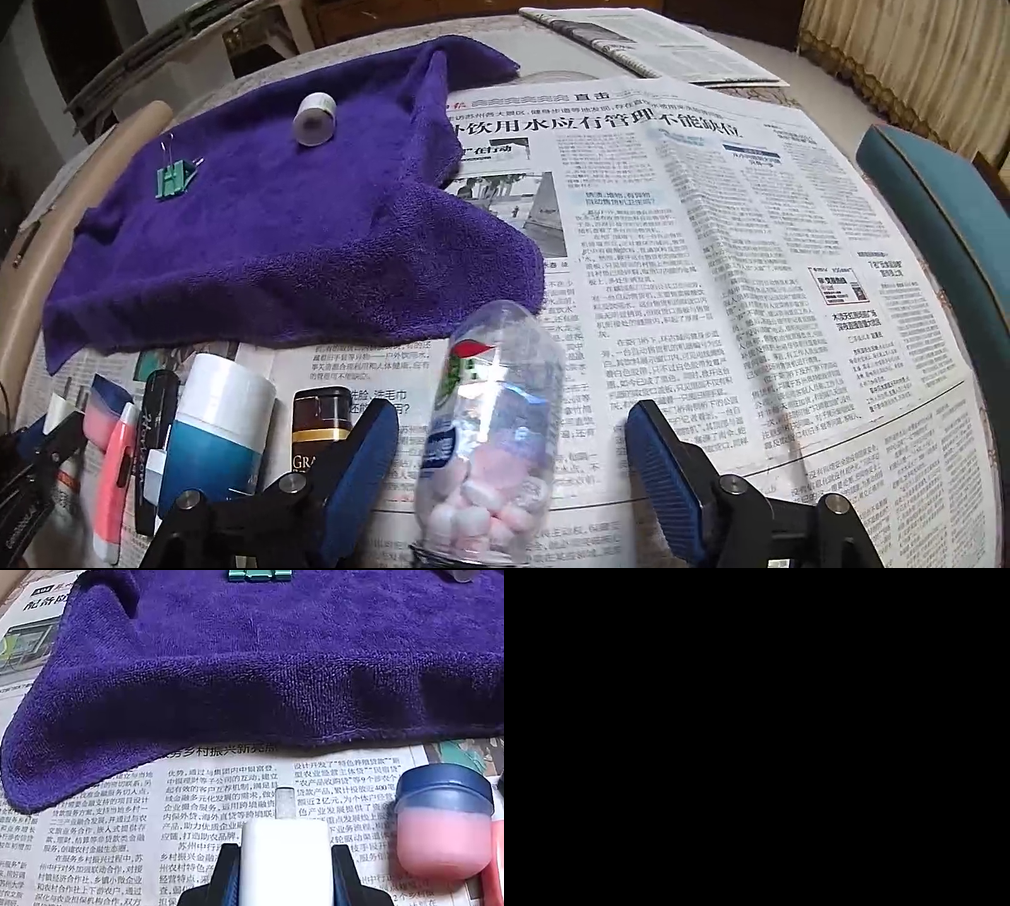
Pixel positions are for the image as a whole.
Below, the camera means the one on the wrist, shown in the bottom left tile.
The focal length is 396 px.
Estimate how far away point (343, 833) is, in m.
0.14
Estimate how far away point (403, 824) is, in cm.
12.3
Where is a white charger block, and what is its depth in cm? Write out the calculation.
Position in the image: (287, 879)
Opposite edges: (240, 862), (332, 862)
Span in pixels = 332 - 240 = 92 px
Real span ≈ 2.4 cm
Distance = focal length · real span / span in pixels = 396 · 2.4 / 92 = 10.3 cm
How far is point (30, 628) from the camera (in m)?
0.23
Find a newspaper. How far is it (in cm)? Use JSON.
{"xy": [34, 889], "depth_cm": 11.9}
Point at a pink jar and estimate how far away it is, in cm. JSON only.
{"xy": [444, 825], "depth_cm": 11.6}
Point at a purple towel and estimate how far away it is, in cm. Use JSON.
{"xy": [323, 633], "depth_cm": 20.2}
